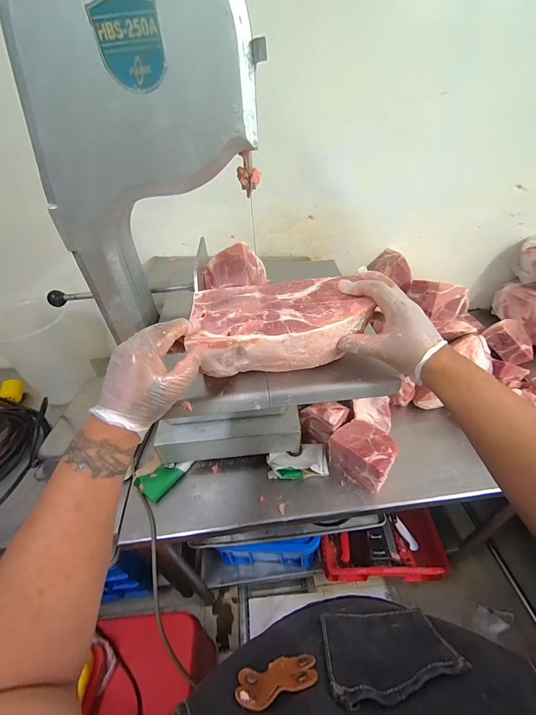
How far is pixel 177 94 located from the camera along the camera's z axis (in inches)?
13.07

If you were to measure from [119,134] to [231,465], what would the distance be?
2.152ft

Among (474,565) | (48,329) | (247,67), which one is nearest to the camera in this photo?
(247,67)

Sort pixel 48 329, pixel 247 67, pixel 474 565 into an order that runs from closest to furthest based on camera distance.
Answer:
pixel 247 67 → pixel 48 329 → pixel 474 565

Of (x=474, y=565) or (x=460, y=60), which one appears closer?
(x=460, y=60)

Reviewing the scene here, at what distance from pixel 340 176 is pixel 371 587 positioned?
4.834 feet

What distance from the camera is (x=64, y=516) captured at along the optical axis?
11.00 inches

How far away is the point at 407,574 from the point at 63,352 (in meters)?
1.347

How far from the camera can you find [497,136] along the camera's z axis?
795 mm

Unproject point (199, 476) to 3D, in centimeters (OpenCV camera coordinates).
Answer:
(-15.6, 27.3, 69.4)

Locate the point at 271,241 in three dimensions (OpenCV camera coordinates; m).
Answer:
(0.012, -0.347, 0.905)

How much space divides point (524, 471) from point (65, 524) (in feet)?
1.459

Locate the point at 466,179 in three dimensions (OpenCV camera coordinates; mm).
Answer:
(555, -499, 850)

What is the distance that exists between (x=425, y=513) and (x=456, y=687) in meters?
1.119

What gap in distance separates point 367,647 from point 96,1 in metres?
0.659

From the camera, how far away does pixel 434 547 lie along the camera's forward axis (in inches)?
43.44

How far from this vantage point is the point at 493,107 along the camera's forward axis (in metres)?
0.750

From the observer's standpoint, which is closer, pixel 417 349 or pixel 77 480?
pixel 77 480

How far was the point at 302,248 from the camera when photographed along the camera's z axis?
0.925m

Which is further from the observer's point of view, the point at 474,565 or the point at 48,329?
the point at 474,565

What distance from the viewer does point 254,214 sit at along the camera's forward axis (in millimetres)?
851

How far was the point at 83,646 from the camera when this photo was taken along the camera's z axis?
0.267 m

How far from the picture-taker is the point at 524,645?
1065 millimetres
